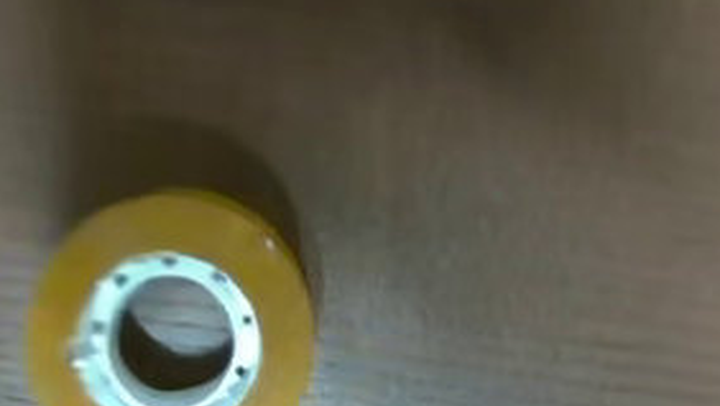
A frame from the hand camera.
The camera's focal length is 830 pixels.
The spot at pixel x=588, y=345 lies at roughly 18 cm from the camera.
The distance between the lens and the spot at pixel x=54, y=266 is 15 cm.
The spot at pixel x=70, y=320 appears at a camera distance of 15 cm.
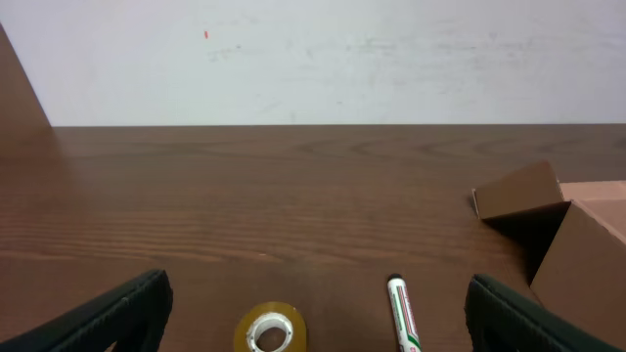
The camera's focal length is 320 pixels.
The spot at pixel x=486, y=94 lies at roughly 55 cm from the camera.
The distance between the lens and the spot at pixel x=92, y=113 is 61 cm.
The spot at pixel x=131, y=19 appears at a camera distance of 51 cm.
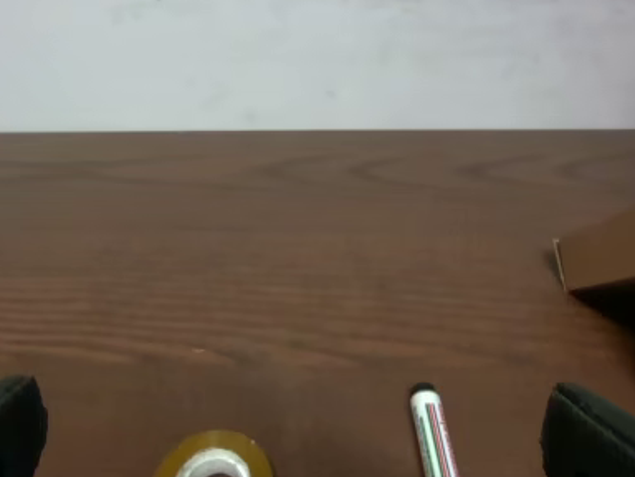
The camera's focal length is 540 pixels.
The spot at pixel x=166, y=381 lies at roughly 31 cm from the camera.
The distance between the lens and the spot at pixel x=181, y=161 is 55 cm.
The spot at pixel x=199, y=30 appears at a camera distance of 53 cm.
